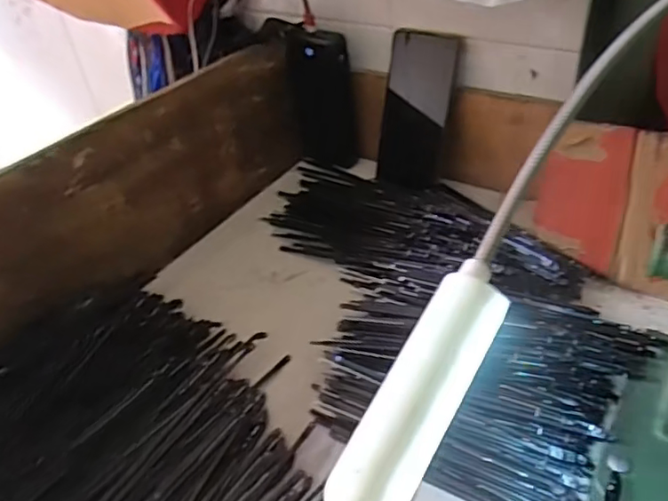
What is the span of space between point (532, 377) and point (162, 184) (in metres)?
0.38

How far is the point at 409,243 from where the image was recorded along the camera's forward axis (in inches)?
21.07

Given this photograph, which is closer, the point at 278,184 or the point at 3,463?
the point at 3,463

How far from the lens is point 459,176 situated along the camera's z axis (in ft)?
2.08

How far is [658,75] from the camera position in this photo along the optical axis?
42.4 centimetres

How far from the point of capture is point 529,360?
16.35 inches

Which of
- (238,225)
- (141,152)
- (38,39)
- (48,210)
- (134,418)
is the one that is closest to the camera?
(134,418)

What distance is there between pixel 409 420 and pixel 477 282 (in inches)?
1.91

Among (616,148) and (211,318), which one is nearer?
(616,148)

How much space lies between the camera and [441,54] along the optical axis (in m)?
0.59

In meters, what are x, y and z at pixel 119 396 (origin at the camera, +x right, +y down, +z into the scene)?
(-0.153, 0.105, 0.431)

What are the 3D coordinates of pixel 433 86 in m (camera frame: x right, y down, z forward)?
(0.104, -0.170, 0.605)

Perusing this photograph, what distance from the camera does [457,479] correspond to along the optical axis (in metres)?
0.38

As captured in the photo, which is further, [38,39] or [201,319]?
[38,39]

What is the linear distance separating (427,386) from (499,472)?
0.25 meters

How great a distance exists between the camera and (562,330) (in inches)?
16.23

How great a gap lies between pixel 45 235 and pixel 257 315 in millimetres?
180

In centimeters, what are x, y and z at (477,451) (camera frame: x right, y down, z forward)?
(9.7, 13.5, 39.1)

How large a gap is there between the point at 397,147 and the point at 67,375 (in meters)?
0.39

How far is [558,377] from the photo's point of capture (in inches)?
15.90

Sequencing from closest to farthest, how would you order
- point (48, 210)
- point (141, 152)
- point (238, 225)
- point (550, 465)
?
point (550, 465), point (48, 210), point (141, 152), point (238, 225)

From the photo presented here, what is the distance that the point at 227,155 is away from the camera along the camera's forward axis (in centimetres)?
63.4

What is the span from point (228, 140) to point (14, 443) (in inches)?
13.78
